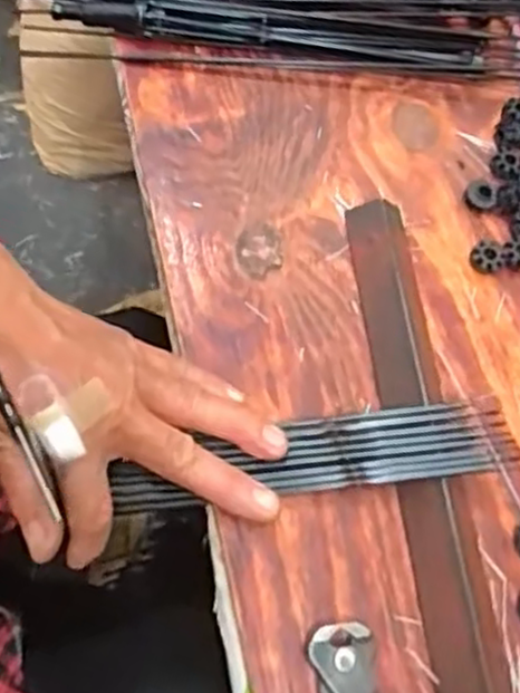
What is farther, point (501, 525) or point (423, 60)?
point (423, 60)

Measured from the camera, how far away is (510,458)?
411mm

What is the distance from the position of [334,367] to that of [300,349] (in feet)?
0.068

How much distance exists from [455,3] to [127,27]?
0.229 meters

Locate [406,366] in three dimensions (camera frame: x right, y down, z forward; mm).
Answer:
(79, 7, 434)

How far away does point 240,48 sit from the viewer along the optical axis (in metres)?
0.492

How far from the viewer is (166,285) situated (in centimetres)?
45.0

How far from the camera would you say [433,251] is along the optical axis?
0.466 meters

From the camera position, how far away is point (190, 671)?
531 millimetres

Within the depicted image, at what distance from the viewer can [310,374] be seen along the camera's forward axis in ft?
1.430

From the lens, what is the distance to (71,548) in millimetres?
400

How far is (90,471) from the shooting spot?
1.269 ft

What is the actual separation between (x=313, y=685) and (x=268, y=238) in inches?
8.79

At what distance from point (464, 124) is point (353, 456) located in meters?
0.235

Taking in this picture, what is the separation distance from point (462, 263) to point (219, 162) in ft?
0.521

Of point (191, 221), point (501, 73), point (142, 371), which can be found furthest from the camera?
point (501, 73)

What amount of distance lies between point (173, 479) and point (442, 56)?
0.318 metres

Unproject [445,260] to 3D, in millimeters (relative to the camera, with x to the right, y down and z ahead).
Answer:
(110, -54, 465)

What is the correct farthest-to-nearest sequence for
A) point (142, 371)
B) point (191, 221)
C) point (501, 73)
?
point (501, 73) → point (191, 221) → point (142, 371)

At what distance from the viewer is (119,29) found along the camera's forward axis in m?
0.483

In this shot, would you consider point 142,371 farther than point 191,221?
No

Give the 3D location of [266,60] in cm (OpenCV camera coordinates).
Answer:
(0.5, -19.2, 49.2)
